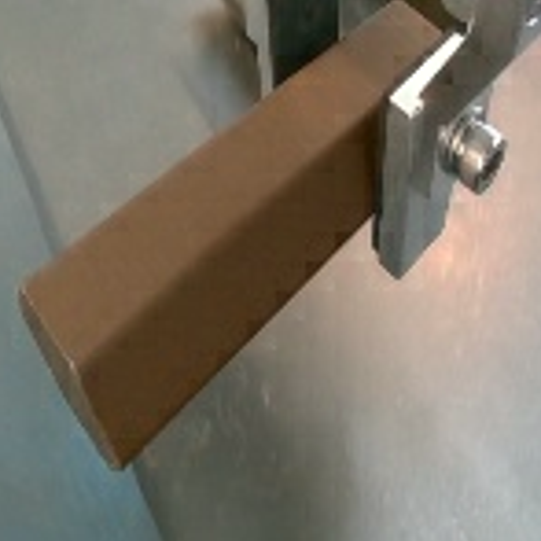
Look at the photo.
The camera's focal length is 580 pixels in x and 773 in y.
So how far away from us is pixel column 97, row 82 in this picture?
The depth is 335 mm.
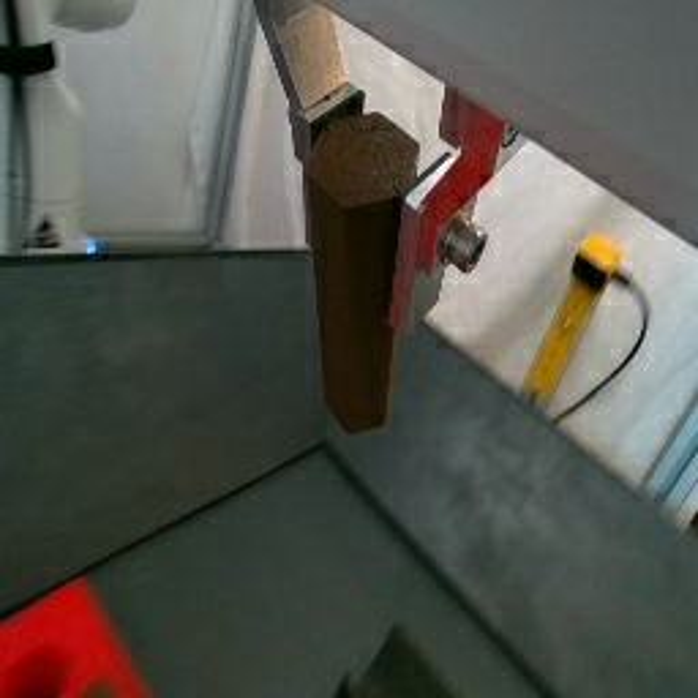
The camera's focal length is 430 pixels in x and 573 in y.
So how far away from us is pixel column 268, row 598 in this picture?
The depth is 419 mm.
